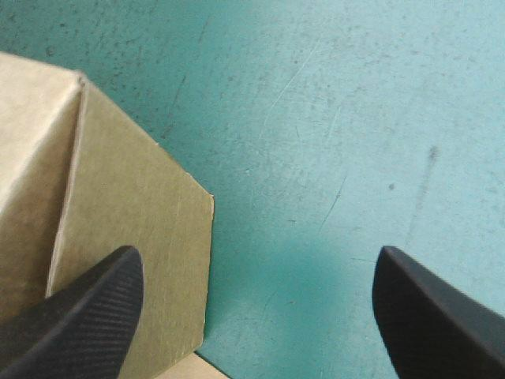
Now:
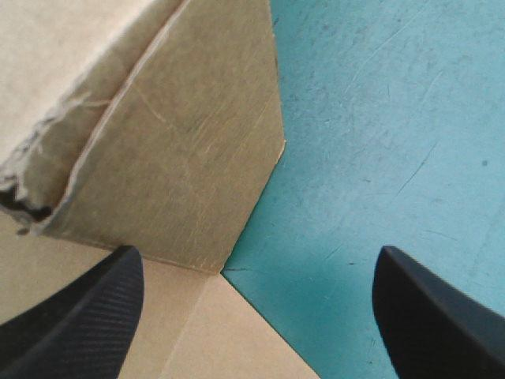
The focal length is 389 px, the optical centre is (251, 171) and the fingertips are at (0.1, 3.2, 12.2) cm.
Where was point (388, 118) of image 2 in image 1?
[301, 157]
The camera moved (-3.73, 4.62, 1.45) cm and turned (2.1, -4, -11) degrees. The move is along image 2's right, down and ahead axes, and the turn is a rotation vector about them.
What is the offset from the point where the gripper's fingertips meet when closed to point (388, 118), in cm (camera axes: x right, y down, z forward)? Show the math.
Same point in image 1: (301, 157)
Lens distortion: small
Corrected for the turn = (301, 157) rotated by (-2.1, 4, 11) degrees = (329, 184)
Parallax in y = 184 - 118 = 66 px
Pixels from centre = 184 - 171 = 13 px
Depth = (focal length · move down - pixels from centre · move ahead) / parallax = (389 · 4.62 - 13 · 1.45) / 66 = (1797.18 - 18.85) / 66 = 1778.33 / 66 = 26.9 cm
Right of the camera = (x - centre x) · depth / focal length = (388 - 251) · 26.9 / 389 = 9.5 cm
Down from the camera = (y - centre y) · depth / focal length = (118 - 171) · 26.9 / 389 = -3.7 cm
Offset = (right, down, depth) - fingertips = (9.5, -3.7, 26.9) - (0.1, 3.2, 12.2) = (9.4, -6.9, 14.7) cm
Is that point where the fingertips would close? no
